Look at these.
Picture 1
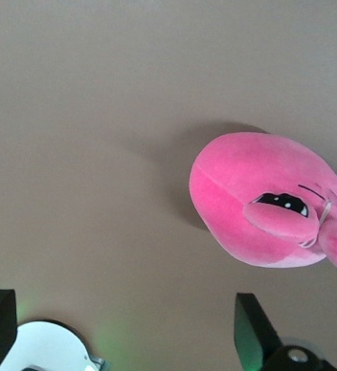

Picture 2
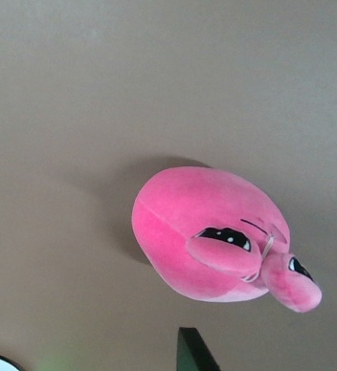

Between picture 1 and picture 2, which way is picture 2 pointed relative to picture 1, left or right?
Right.

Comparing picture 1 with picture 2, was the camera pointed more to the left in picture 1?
Yes.

